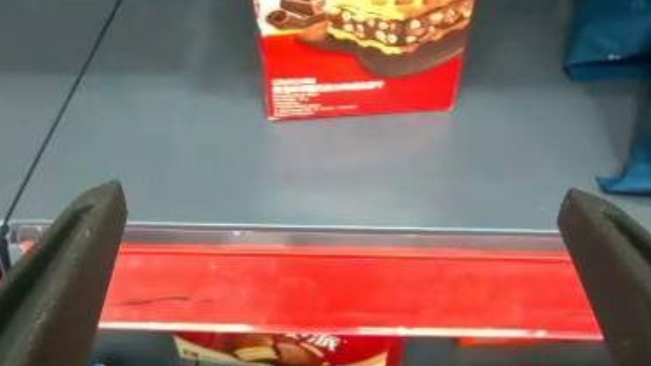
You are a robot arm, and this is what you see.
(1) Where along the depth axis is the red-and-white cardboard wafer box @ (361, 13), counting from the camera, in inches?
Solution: The camera is 10.4 in from the red-and-white cardboard wafer box @ (361, 13).
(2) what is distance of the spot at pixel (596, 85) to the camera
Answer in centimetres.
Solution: I'd say 32.6 cm.
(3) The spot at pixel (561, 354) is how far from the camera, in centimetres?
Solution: The camera is 64.5 cm from the spot at pixel (561, 354).
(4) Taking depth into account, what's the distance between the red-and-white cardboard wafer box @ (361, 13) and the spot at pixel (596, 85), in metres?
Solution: The distance is about 0.150 m.
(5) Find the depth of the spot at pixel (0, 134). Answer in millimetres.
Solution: I'd estimate 291 mm.
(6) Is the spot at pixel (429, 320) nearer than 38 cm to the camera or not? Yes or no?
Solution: yes
